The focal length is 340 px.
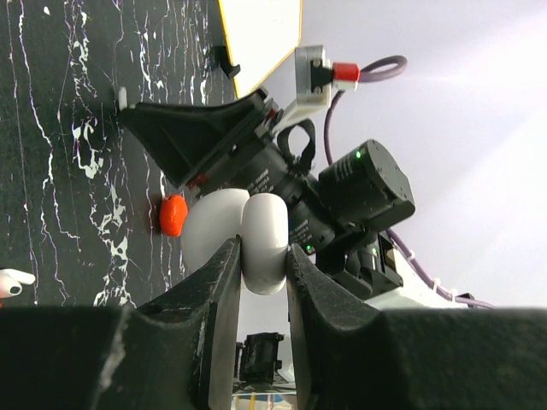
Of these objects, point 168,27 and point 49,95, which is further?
point 168,27

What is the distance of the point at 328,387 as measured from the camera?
6.0 cm

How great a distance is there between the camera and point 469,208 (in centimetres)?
75.8

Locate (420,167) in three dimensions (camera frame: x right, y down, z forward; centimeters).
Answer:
(34.7, -9.0, 75.9)

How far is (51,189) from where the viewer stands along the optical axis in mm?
210

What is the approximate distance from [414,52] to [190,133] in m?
0.653

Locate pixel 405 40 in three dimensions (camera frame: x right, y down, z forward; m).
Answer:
(0.300, -0.362, 0.720)

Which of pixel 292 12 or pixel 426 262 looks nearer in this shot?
pixel 292 12

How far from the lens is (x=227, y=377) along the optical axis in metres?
0.102

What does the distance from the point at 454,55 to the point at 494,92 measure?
0.118 m

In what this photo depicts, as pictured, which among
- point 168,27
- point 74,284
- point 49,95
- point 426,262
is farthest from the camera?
point 426,262

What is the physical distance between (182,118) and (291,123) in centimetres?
8.8

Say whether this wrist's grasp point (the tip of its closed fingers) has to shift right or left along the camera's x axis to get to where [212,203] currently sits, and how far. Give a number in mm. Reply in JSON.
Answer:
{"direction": "left", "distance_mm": 23}

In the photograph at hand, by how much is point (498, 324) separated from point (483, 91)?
0.854m

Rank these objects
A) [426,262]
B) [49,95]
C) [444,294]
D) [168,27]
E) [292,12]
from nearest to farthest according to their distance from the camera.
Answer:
[49,95] → [168,27] → [444,294] → [292,12] → [426,262]

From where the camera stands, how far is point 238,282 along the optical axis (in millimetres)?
130

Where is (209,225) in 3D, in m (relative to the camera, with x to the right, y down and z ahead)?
(-0.026, 0.008, 0.150)

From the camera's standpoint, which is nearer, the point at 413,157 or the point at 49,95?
the point at 49,95

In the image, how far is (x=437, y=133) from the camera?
0.742m

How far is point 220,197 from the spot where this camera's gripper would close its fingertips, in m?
0.031

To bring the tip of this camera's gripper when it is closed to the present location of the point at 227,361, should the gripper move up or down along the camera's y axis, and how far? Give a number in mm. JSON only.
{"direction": "down", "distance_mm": 28}

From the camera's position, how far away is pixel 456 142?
73.8 cm

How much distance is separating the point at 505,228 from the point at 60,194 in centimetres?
86.7

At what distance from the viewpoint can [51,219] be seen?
0.694 ft

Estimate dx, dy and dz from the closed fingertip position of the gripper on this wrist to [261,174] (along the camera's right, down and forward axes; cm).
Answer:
(-0.3, -4.6, 13.2)

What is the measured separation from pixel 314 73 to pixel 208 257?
0.165 metres

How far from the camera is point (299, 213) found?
0.953ft
